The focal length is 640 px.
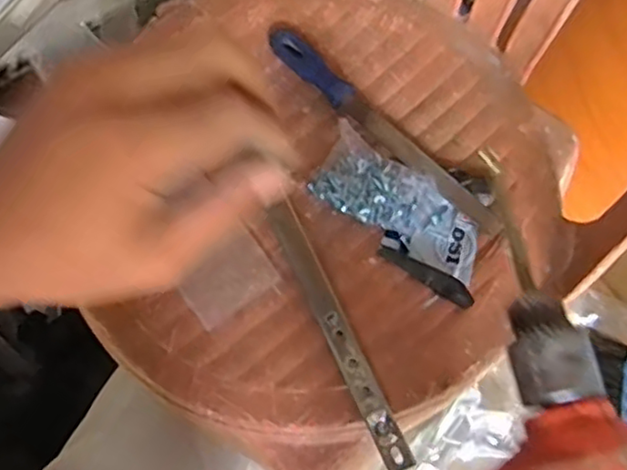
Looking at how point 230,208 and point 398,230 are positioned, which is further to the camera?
point 398,230

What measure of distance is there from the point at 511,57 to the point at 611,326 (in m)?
0.476

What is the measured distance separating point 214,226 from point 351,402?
0.674 feet

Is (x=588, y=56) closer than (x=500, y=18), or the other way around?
(x=500, y=18)

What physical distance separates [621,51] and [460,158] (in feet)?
1.091

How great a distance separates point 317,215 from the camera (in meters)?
0.481

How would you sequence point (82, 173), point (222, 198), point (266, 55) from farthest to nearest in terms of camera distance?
1. point (266, 55)
2. point (222, 198)
3. point (82, 173)

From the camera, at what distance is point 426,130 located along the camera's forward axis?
505mm

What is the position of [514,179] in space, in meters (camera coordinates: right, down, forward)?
(0.147, -0.040, 0.475)

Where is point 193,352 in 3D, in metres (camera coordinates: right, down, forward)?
(-0.082, 0.080, 0.433)

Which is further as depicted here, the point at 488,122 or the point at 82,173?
the point at 488,122

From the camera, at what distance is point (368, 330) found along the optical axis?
442 millimetres

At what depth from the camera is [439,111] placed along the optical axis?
1.664 ft

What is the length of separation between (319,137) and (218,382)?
208mm

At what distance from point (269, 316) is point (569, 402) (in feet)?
0.746

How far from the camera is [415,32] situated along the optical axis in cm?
52.4

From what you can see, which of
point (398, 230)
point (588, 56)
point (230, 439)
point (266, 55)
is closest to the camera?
point (230, 439)

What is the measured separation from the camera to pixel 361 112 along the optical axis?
496mm

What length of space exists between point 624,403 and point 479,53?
486 millimetres

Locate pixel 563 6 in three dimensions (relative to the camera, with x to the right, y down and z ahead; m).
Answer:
(0.169, -0.154, 0.439)

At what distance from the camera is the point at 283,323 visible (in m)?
0.438

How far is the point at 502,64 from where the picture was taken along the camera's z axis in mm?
502

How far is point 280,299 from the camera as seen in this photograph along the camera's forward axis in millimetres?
444
